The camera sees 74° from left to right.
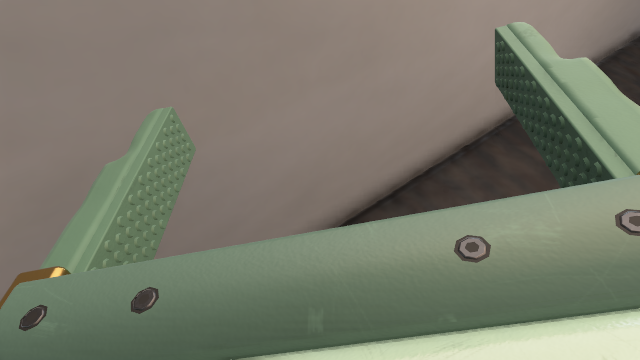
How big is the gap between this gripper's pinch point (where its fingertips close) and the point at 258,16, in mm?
128

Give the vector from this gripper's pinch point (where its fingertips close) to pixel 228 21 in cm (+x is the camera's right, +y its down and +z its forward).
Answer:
(-5.5, -5.9, 9.0)

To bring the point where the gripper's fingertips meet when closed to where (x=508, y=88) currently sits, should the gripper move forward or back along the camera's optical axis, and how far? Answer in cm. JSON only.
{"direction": "back", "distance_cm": 1.8}

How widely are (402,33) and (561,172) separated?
0.286 metres

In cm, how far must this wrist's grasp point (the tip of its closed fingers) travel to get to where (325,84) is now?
19.0

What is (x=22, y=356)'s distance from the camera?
2.58 inches

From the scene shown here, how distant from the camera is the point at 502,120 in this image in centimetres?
70.7

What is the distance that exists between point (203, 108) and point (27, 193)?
0.105 metres

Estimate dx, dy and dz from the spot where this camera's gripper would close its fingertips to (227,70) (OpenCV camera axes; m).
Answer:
(-0.060, -0.037, 0.112)

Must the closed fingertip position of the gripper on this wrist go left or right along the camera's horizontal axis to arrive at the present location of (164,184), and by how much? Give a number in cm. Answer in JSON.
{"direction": "left", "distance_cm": 5.3}

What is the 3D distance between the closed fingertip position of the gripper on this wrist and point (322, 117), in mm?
211

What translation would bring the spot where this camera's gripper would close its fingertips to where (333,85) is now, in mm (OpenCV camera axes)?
(7, -45, 192)

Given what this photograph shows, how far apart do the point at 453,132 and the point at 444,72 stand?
0.493ft

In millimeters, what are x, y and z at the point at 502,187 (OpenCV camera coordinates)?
(249, 10, 583)

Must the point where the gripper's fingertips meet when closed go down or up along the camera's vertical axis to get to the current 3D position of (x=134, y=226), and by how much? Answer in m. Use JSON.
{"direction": "down", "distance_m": 0.043}

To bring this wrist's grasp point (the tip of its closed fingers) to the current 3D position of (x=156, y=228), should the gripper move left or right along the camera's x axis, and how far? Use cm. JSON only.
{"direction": "left", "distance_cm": 5.2}

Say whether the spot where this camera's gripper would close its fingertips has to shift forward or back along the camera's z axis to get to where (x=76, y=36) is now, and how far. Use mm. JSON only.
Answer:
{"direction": "forward", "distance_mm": 43}

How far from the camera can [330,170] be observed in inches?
16.76

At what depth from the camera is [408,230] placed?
0.211 ft

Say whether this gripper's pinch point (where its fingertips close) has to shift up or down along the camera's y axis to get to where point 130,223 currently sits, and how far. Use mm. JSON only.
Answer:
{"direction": "down", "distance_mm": 42}
